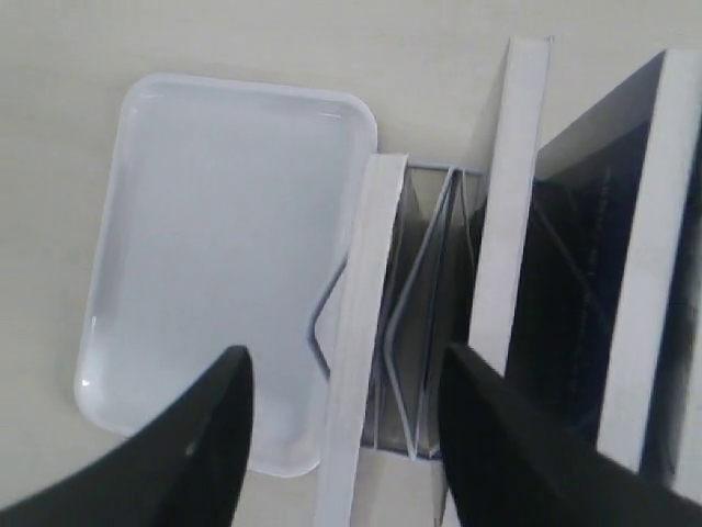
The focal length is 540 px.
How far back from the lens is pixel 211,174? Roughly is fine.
Roughly 40 centimeters.
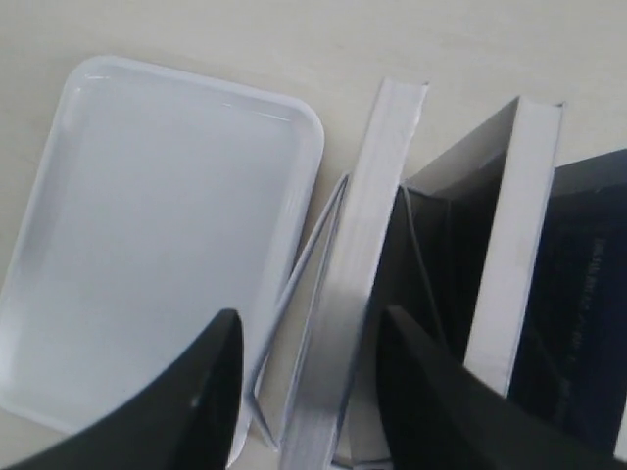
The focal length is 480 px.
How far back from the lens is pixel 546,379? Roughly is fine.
Roughly 15 centimeters.
